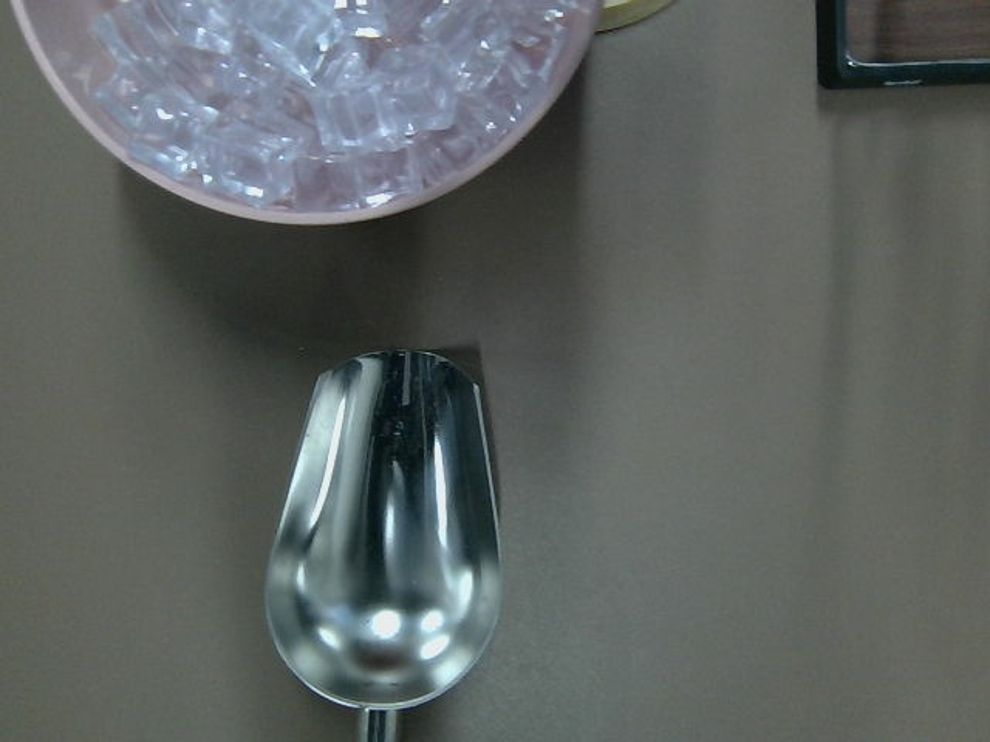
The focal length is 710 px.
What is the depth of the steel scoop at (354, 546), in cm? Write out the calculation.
True span ≈ 9.4 cm
Edge pixels: (274, 546), (497, 546)
Span in pixels = 497 − 274 = 223 px
Depth = focal length × true span / span in pixels = 710 × 9.4 / 223 = 29.9 cm
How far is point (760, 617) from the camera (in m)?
0.338
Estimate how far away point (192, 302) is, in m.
0.327
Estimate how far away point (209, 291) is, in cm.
32.7
